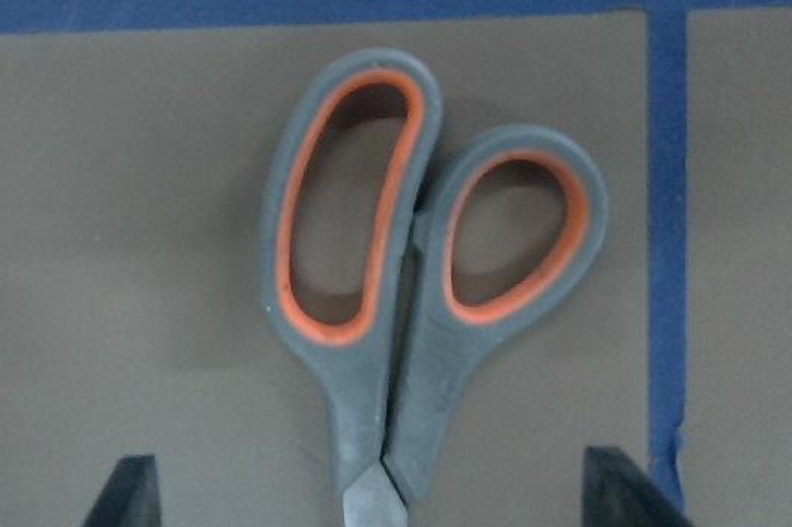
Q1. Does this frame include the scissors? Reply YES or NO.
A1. YES

